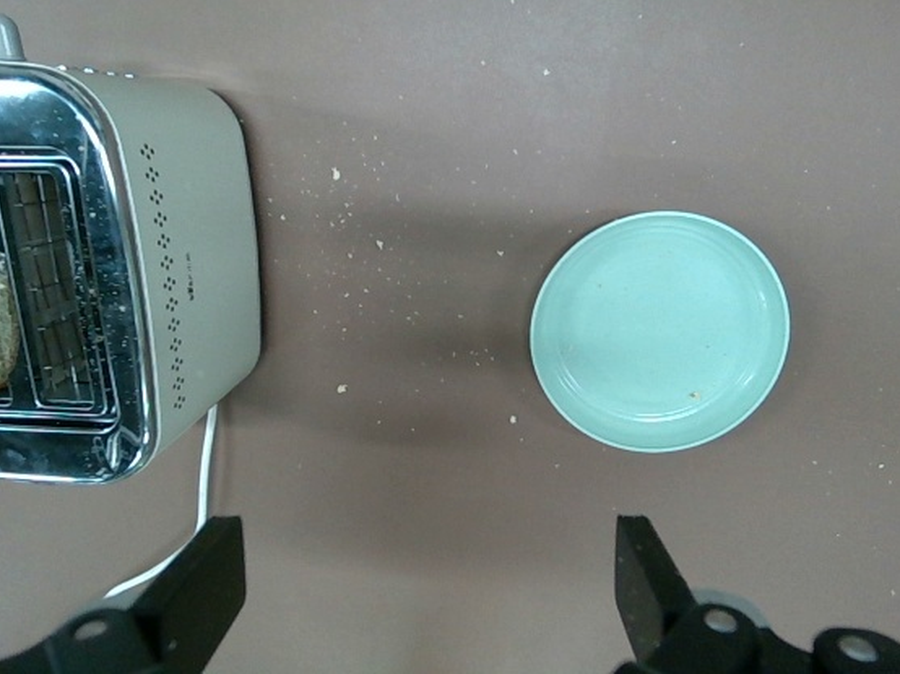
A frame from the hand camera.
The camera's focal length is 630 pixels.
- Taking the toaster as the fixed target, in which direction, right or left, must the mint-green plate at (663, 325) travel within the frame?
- left
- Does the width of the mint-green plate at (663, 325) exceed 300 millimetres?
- no
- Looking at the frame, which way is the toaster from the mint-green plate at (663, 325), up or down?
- up
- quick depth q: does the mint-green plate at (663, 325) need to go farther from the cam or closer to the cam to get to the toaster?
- closer
